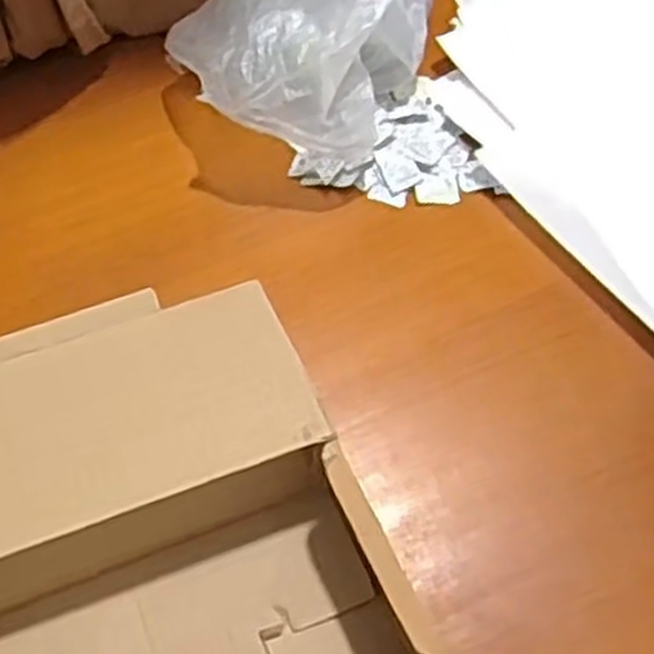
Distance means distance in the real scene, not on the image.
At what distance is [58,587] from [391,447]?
0.24 m

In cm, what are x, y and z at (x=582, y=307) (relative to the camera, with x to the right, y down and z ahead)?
(18.0, -1.6, 68.3)

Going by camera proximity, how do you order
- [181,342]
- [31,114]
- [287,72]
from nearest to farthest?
1. [181,342]
2. [287,72]
3. [31,114]

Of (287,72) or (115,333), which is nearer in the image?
(115,333)

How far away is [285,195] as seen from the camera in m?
0.74

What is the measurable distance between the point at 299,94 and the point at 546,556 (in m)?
0.35

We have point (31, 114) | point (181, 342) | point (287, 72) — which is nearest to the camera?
point (181, 342)

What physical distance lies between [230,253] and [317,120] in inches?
4.88

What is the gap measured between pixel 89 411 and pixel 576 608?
0.32 m

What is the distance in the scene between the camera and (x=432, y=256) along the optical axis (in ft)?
2.32

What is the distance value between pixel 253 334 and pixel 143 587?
17.7 centimetres

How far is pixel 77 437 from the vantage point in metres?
0.56

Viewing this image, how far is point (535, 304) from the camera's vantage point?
0.68 m

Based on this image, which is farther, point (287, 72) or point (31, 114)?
point (31, 114)

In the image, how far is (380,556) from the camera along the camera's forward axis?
0.51m

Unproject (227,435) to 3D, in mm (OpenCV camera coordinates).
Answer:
(-61, 65, 557)

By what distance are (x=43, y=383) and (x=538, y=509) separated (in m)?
0.33

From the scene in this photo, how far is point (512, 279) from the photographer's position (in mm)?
689

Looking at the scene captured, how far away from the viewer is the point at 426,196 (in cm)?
74.1

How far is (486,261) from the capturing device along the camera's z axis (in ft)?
2.29

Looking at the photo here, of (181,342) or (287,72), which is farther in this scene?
(287,72)

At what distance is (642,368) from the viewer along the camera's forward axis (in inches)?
26.39

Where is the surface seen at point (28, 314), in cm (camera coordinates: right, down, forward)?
(-23.2, -1.0, 69.1)
